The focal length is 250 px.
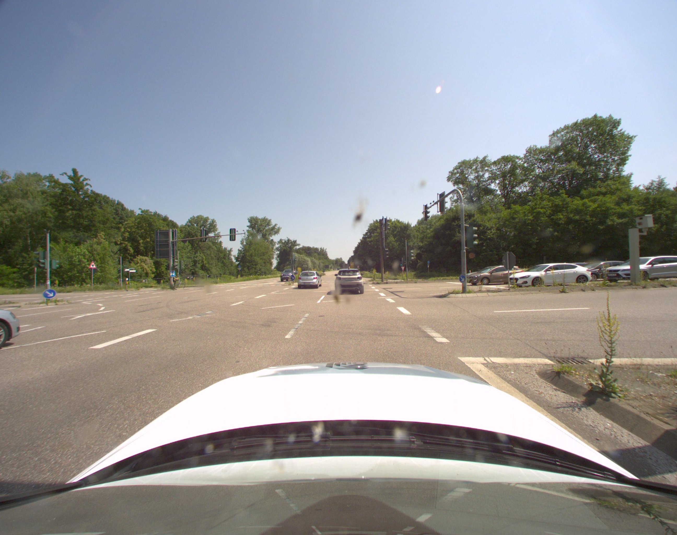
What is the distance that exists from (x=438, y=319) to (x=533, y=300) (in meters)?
5.70

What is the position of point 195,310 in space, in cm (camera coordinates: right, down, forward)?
(-583, 174, 998)

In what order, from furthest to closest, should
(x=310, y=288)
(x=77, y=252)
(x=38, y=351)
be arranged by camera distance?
1. (x=77, y=252)
2. (x=310, y=288)
3. (x=38, y=351)

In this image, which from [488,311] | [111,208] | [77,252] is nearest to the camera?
[488,311]

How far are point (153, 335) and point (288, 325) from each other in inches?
124

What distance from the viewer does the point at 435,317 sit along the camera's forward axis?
24.7ft

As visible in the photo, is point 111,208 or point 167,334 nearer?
point 167,334

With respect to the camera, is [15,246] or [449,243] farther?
[15,246]

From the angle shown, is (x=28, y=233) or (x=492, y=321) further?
(x=28, y=233)

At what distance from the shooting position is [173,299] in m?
16.4

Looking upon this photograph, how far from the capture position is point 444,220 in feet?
137

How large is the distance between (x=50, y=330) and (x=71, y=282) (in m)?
42.7

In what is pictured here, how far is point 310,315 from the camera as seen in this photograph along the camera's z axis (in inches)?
326

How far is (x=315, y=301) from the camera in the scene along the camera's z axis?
1188 cm

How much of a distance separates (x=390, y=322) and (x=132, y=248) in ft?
282

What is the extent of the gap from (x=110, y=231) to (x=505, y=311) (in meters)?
79.7

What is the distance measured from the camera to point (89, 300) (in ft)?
62.8

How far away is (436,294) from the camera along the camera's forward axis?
1384cm

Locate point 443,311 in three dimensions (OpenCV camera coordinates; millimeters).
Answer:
(3382, 1501, 8523)

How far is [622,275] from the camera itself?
51.9ft

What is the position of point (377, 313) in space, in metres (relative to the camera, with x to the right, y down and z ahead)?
(1.13, 1.56, 8.45)

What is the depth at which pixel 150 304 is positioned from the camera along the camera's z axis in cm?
1366

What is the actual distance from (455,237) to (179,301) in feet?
120
